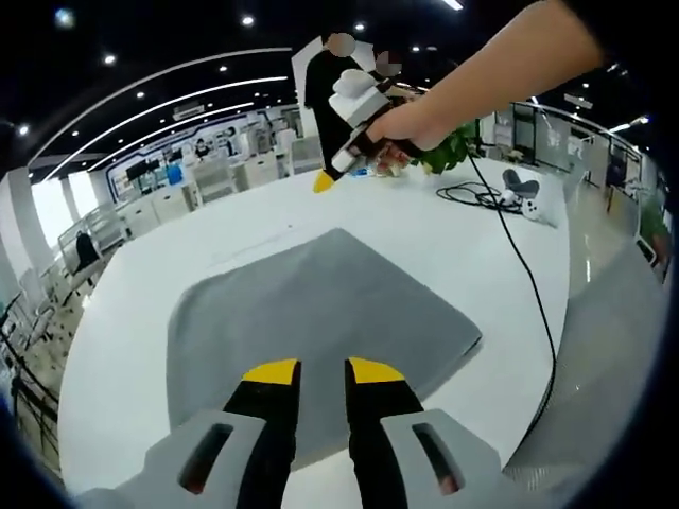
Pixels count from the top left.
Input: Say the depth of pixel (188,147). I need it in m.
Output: 4.638 meters
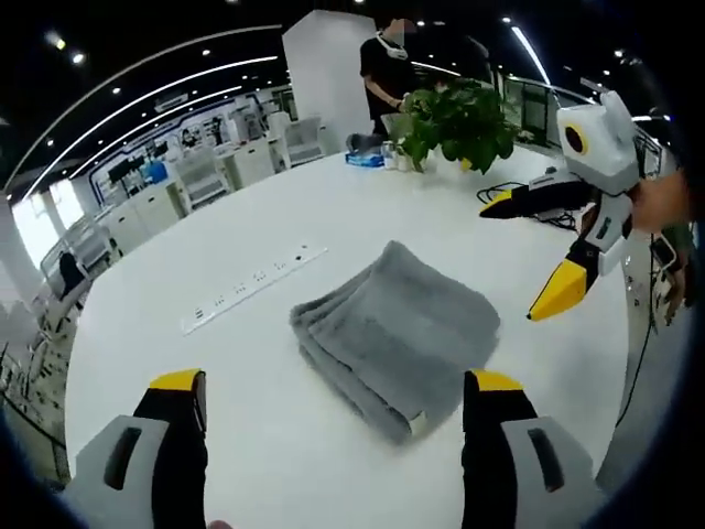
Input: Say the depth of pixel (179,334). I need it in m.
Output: 0.304 meters
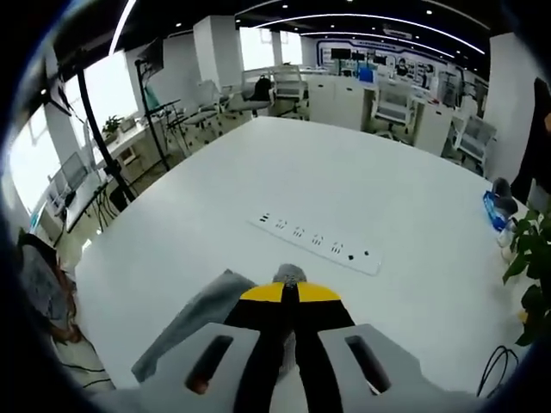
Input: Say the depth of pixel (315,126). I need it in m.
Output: 0.786 meters
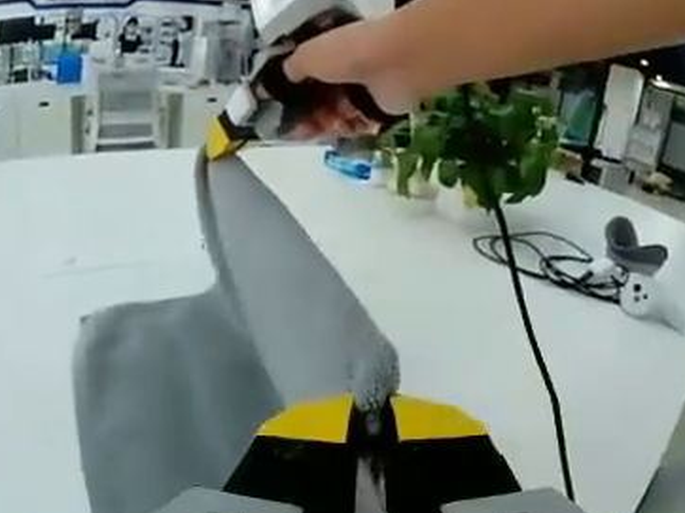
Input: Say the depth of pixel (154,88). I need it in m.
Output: 2.399 meters
